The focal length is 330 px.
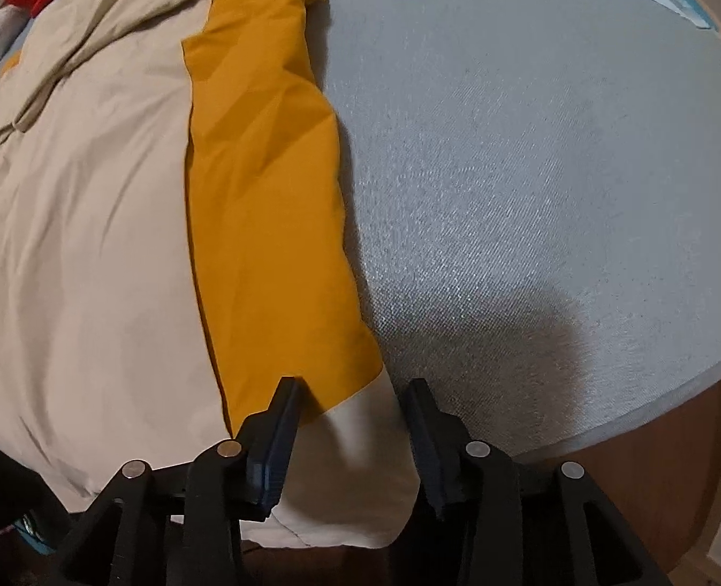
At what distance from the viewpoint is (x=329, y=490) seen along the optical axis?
0.114 meters

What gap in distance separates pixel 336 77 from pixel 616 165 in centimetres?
15.7

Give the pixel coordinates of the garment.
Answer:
[81,235]

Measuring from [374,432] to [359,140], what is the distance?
0.123 metres

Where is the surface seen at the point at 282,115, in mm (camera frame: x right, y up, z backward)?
(-33, 76, -124)

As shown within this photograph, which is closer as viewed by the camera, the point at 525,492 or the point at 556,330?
the point at 525,492

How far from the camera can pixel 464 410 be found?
122 mm

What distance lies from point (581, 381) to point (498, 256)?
0.225 ft

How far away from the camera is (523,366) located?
0.401 ft

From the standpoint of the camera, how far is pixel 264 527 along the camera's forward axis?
0.114 meters

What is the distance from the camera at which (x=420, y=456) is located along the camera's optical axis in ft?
0.271

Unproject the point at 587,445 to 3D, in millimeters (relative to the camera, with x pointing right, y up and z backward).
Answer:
(109, -72, -117)

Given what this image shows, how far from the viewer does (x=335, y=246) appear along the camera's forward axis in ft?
0.393

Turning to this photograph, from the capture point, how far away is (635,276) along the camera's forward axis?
4.83 inches

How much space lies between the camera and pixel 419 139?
13.6 cm

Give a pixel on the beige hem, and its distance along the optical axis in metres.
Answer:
(349,461), 0.115 metres

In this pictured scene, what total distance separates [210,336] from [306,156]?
87 mm

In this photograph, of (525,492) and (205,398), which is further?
(205,398)

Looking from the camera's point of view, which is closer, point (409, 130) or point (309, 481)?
point (309, 481)
